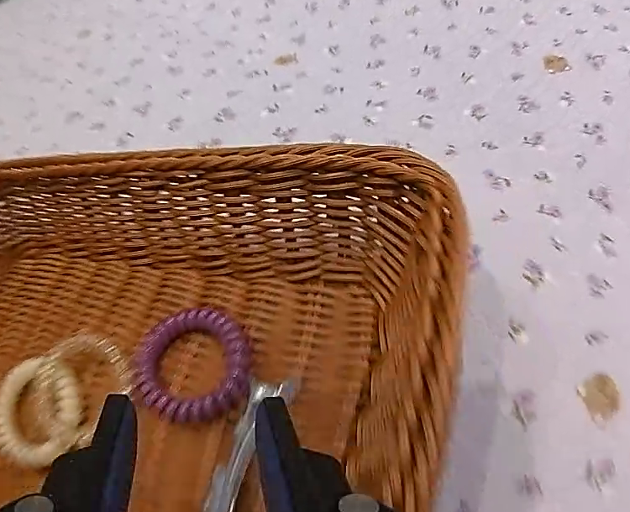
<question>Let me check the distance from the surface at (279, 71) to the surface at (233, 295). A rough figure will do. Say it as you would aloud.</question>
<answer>nine inches</answer>
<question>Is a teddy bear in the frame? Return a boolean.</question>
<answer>false</answer>
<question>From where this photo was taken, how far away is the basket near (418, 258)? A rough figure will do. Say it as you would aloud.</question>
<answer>seven inches</answer>
